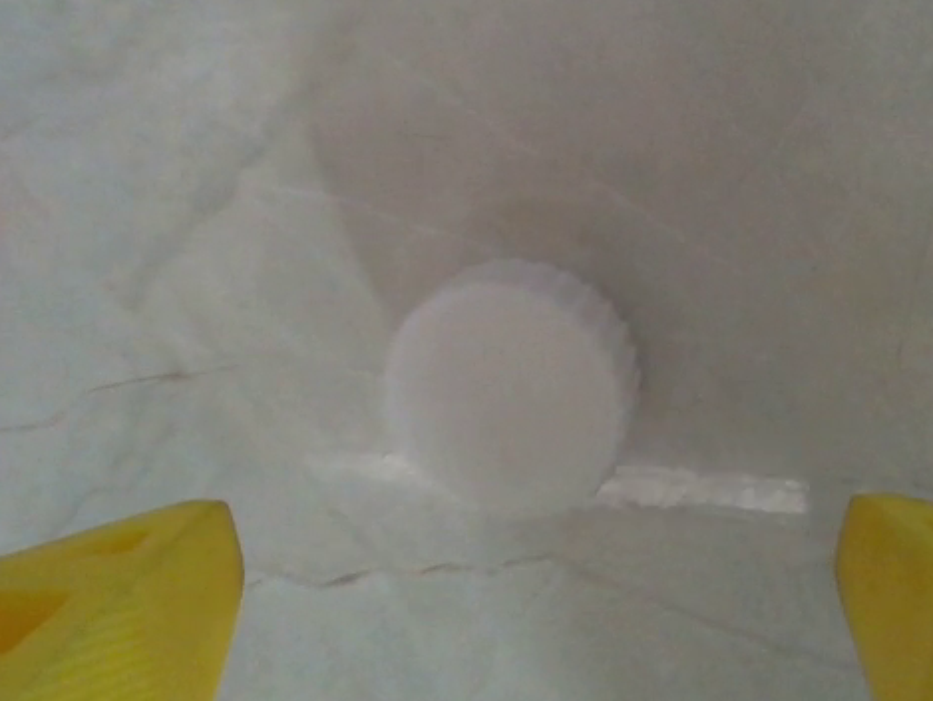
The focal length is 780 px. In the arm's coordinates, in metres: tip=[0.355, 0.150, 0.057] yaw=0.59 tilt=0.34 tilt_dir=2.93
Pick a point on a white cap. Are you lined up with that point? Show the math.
White cap: pixel (512, 371)
Going straight down, the gripper lands at: (579, 432)
Gap right in the picture ≈ -0.011 m
Gap up in the picture ≈ 0.009 m
Picture right, in the arm's axes = (cos(yaw), sin(yaw)) = (cos(0.59), sin(0.59)) = (0.831, 0.556)
Picture up, in the arm's axes = (-sin(yaw), cos(yaw)) = (-0.556, 0.831)
Move = gap right * picture right + gap up * picture up = -0.011 * (0.831, 0.556) + 0.009 * (-0.556, 0.831) = (-0.014, 0.001) m
Goal = tip + move = (0.355, 0.150) + (-0.014, 0.001) = (0.341, 0.151) m
Length of the move = sqrt((-0.014)^2 + 0.001^2) = 0.014 m
Lined up (within 0.02 m)? 0.014 < 0.02, so yes
